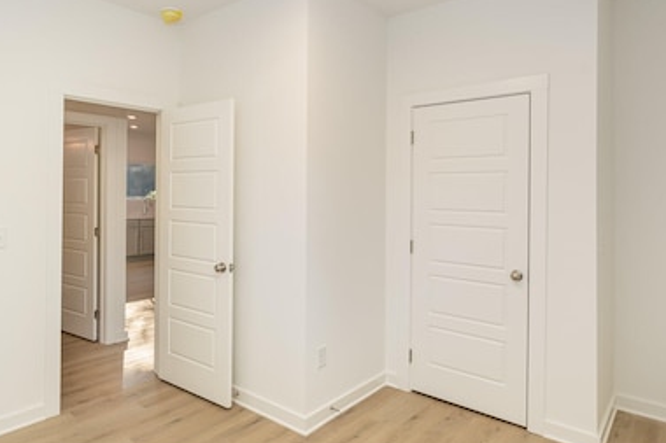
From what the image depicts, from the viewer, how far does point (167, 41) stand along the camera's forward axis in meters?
3.42

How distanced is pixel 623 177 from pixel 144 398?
3478 mm

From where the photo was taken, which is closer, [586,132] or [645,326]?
[586,132]

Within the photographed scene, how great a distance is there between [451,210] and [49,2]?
9.45 feet

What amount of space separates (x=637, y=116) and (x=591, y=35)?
79cm

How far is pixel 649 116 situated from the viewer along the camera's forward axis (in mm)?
3212

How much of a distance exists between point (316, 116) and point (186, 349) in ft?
6.15

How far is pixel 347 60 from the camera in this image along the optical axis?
314 centimetres

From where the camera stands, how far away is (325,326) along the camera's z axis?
308cm

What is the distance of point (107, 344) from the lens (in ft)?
14.1

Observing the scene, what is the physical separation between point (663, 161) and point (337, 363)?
2379 mm

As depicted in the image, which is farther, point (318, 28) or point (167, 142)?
point (167, 142)

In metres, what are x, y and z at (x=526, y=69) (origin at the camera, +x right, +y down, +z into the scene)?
(1.13, -0.92, 2.97)

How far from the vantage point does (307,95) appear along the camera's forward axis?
2833 mm

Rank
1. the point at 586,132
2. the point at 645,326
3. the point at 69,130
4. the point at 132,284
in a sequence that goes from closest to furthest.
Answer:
1. the point at 586,132
2. the point at 645,326
3. the point at 69,130
4. the point at 132,284

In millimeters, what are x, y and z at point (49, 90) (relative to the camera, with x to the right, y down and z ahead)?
(-1766, -820, 2783)

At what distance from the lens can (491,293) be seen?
3167mm

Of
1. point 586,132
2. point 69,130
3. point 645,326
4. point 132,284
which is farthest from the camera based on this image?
point 132,284

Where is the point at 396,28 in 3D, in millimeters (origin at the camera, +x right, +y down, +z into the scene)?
(445, -1406, 3485)

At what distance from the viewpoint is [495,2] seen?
10.0 ft

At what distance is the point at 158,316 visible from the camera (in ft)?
11.8

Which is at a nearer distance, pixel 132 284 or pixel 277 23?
pixel 277 23

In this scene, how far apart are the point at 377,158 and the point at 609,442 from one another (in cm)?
215
